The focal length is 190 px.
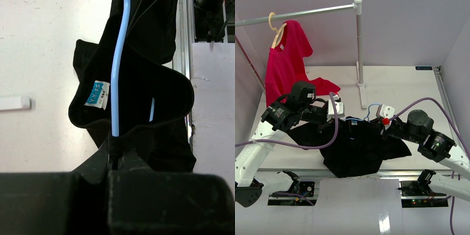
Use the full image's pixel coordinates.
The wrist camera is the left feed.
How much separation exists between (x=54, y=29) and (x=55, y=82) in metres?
0.15

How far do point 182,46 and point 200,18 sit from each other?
8.7cm

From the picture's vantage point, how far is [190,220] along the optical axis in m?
0.03

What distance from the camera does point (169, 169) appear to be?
1.350 feet

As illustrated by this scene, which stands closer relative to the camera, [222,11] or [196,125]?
[196,125]

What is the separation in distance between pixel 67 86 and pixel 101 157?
1.388 ft

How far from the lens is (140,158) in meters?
0.10

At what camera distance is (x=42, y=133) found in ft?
1.58

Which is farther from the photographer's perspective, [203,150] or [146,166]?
[203,150]

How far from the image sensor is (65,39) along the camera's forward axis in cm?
51.7

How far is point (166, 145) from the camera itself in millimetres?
425

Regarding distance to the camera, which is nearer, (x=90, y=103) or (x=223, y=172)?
(x=90, y=103)

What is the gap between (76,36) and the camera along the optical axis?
514mm

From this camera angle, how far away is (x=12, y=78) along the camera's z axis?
51.9cm

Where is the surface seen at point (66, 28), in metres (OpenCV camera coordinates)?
(-0.136, -0.239, 0.522)

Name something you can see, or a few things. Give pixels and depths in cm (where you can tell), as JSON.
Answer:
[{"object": "small white-and-blue neck label", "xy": [97, 94]}, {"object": "t-shirt", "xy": [160, 93], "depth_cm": 18.8}, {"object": "blue wire", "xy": [116, 73]}]

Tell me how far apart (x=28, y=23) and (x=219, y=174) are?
624mm

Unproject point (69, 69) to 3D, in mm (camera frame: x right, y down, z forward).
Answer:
(-123, -124, 501)
